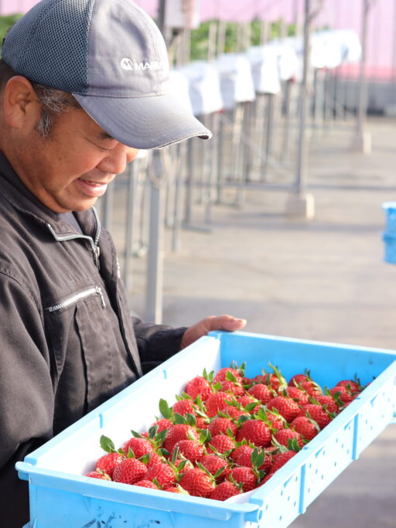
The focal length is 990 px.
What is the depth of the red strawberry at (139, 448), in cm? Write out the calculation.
Edges: (121, 448), (154, 448)
Physical size ≈ 4.9 cm
Size in pixels = 154 − 121 = 33 px
Distance from the camera = focal length × physical size ÷ size in pixels = 990 × 4.9 ÷ 33 = 147.0 cm
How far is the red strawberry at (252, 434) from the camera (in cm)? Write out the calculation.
Edges: (237, 434), (272, 434)
Physical size ≈ 5.6 cm
Size in pixels = 272 − 237 = 35 px
Distance from the camera = focal length × physical size ÷ size in pixels = 990 × 5.6 ÷ 35 = 158.4 cm
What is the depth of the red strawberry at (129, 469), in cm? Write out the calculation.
Edges: (113, 471), (146, 471)
Physical size ≈ 4.6 cm
Size in pixels = 146 − 113 = 33 px
Distance from the camera = focal length × physical size ÷ size in pixels = 990 × 4.6 ÷ 33 = 138.0 cm
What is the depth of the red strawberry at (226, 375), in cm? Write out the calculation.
Edges: (215, 374), (242, 376)
Physical size ≈ 4.8 cm
Size in pixels = √((242 − 215)² + (376 − 374)²) = 27 px
Distance from the camera = focal length × physical size ÷ size in pixels = 990 × 4.8 ÷ 27 = 176.0 cm
